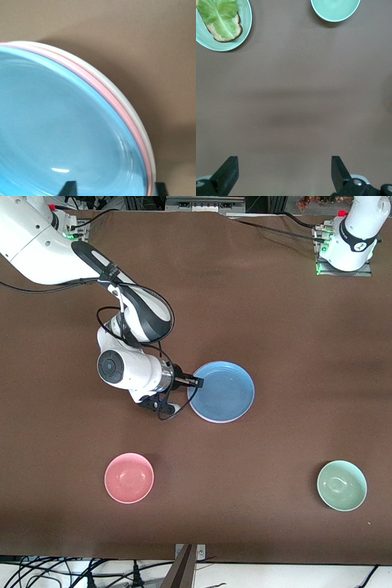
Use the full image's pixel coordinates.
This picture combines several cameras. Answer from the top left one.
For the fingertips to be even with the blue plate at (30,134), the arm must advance 2 inches.
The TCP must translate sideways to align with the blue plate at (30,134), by 3 inches to the left.
